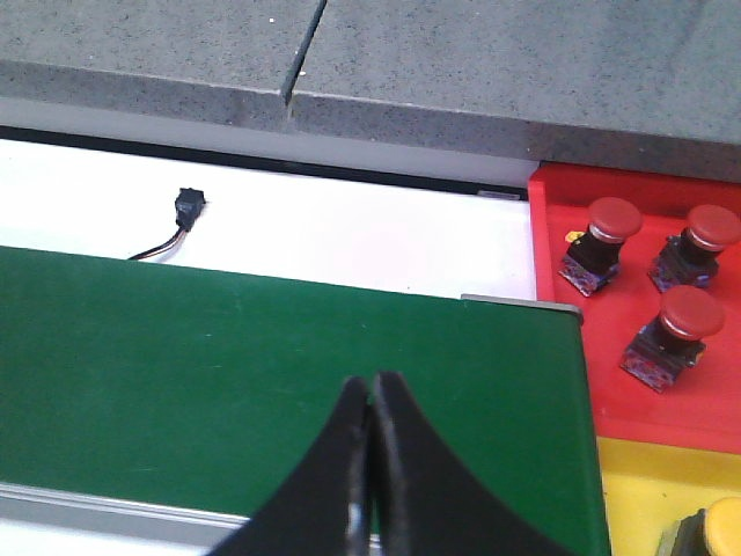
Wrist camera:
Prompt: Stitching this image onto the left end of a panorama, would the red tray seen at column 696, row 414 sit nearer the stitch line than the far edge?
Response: yes

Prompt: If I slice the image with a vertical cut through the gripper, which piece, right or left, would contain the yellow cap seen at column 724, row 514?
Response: right

